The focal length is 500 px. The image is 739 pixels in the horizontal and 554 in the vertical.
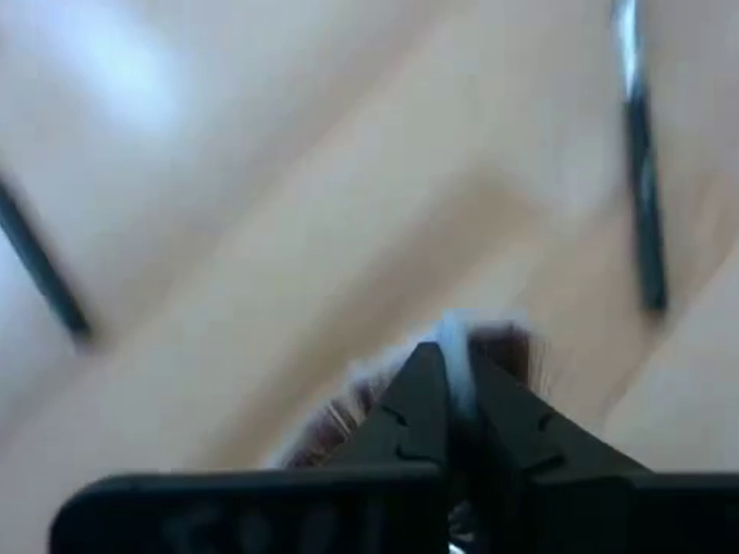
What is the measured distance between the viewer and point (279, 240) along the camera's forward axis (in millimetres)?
183

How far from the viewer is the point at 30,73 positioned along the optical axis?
0.739 feet

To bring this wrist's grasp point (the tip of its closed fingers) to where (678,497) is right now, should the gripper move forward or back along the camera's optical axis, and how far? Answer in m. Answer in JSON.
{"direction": "back", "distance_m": 0.074}

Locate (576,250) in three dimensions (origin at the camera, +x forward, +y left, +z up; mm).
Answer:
(167, -71, 9)

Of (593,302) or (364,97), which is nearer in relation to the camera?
(593,302)

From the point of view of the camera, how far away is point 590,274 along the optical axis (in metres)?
0.163

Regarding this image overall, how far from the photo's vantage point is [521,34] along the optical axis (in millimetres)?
200

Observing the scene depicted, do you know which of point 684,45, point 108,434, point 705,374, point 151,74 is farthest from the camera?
point 151,74

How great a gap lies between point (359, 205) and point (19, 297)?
0.128m

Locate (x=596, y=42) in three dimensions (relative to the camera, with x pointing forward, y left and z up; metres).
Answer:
(0.194, -0.092, 0.095)

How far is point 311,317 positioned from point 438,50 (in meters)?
0.121

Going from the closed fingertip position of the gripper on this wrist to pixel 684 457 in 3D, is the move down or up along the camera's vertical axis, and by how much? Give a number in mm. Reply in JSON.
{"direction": "down", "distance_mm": 34}

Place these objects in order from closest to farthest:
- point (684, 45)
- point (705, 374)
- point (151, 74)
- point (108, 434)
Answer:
point (705, 374), point (108, 434), point (684, 45), point (151, 74)

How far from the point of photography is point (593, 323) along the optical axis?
0.517 ft

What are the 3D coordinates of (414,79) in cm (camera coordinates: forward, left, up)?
(19.9, -1.8, 7.9)

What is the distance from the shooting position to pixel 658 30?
0.192 m

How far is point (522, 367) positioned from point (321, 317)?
6.9cm

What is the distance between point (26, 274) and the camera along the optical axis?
19.2cm

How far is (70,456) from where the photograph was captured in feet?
0.549

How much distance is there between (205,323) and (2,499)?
3.22 inches

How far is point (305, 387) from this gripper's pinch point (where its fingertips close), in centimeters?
7.0

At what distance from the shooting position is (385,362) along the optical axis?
6.42 inches

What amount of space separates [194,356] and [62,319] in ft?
0.171

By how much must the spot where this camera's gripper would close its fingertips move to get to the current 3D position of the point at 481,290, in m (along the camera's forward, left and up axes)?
(0.058, -0.019, 0.016)

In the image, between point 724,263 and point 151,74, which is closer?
point 724,263

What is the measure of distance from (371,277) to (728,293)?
0.391ft
